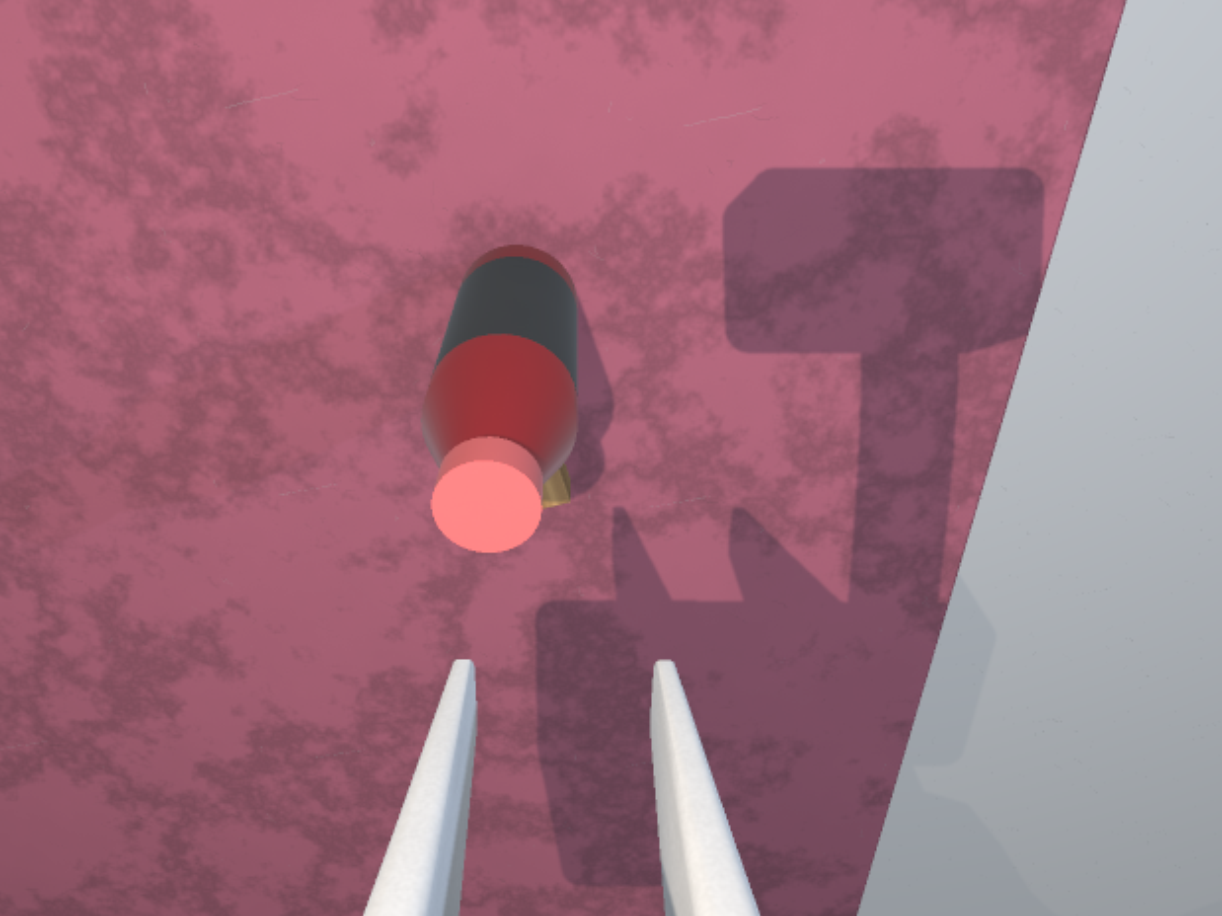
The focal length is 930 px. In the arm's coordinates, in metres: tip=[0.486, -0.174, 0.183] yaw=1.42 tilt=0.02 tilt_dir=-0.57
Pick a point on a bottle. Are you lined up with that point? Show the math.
Bottle: pixel (502, 397)
Going straight down, the gripper lands at: (571, 249)
Error right in the image ≈ -0.019 m
Error up in the image ≈ -0.005 m
Image right, in the arm's axes = (cos(yaw), sin(yaw)) = (cos(1.42), sin(1.42)) = (0.150, 0.989)
Image up, in the arm's axes = (-sin(yaw), cos(yaw)) = (-0.989, 0.150)
Move = error right · image right + error up · image up = -0.019 · (0.150, 0.989) + (-0.005) · (-0.989, 0.150) = (0.002, -0.020) m
Target = tip + move = (0.486, -0.174) + (0.002, -0.020) = (0.488, -0.194) m
Length of the move = √(0.002² + (-0.020)²) = 0.02010 m
Lined up (within 0.02 m)? 0.02010 ≥ 0.02, so no
